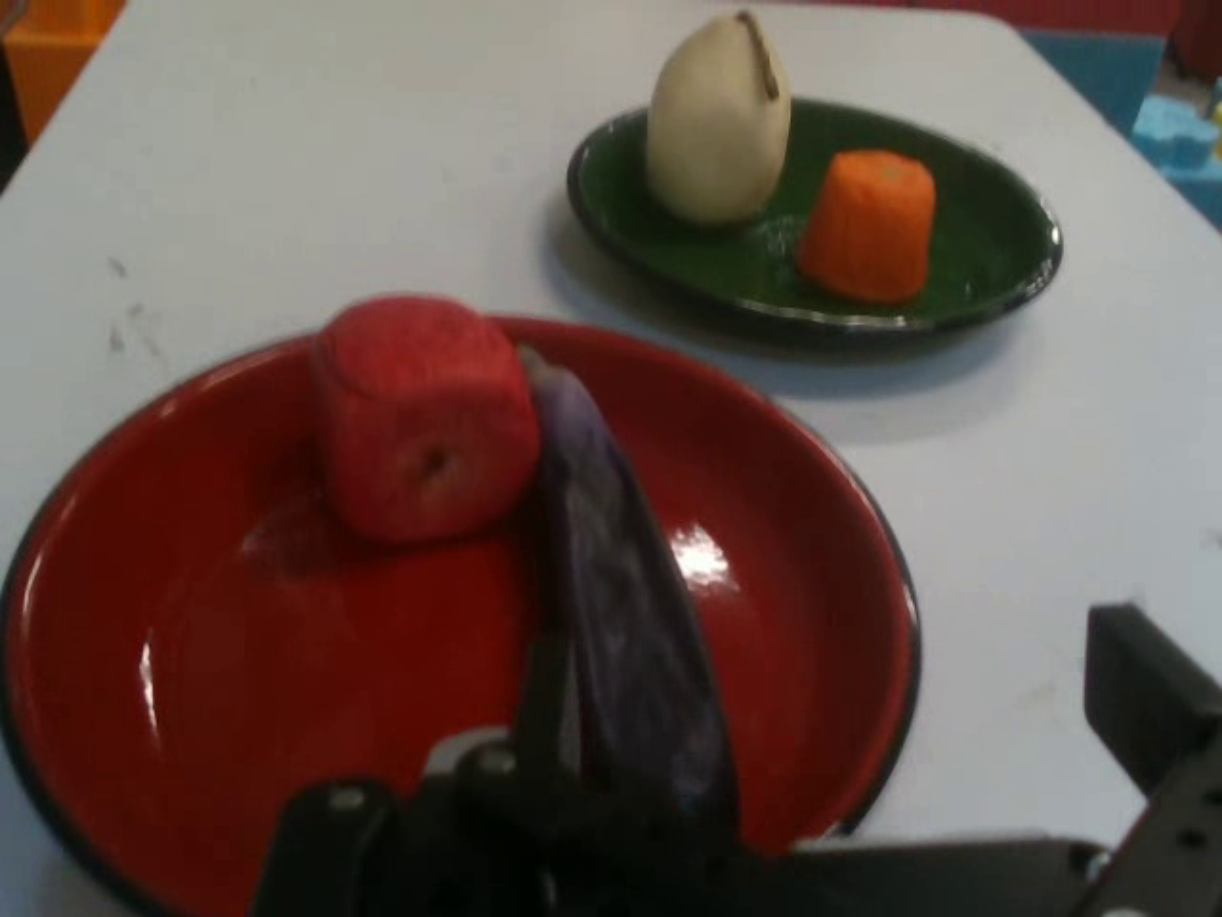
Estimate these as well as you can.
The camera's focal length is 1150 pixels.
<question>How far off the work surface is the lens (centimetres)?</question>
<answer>26.1 centimetres</answer>
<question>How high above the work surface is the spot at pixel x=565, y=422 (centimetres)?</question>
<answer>3.7 centimetres</answer>
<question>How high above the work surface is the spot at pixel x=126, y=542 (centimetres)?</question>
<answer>1.9 centimetres</answer>
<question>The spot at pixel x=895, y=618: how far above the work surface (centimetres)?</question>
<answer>3.3 centimetres</answer>
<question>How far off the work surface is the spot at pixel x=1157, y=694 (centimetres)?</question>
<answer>15.2 centimetres</answer>
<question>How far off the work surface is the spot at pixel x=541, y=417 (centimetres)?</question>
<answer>3.6 centimetres</answer>
